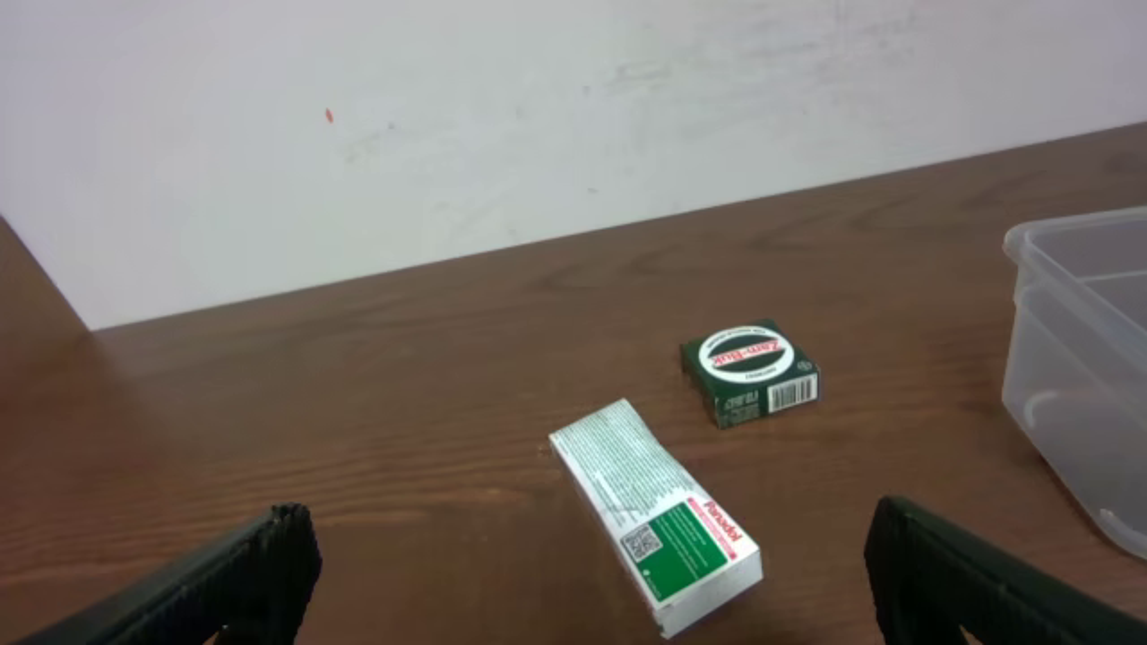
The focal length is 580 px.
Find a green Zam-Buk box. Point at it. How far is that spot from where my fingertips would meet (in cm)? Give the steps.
Where the fingertips would meet: at (571, 529), depth ≈ 9.5 cm
Green Zam-Buk box: at (755, 375), depth ≈ 33.5 cm
Forward = object depth - fingertip depth = 33.5 - 9.5 = 24.0 cm
Right of the fingertips ≈ 10.3 cm
Down from the fingertips ≈ -0.4 cm
Distance = sqrt(forward^2 + right^2 + down^2) = sqrt(24.0^2 + 10.3^2 + (-0.4)^2) = 26.1 cm
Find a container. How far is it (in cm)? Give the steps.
Location: (1078, 357)
Edge pixels: (1075, 217), (1075, 497)
Apparent size = 497 - 217 = 280 px
Physical size ≈ 12.4 cm
Depth = focal length * physical size / apparent size = 580 * 12.4 / 280 = 25.7 cm
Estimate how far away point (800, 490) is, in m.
0.292
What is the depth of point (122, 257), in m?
0.609
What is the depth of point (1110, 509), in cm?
23.7
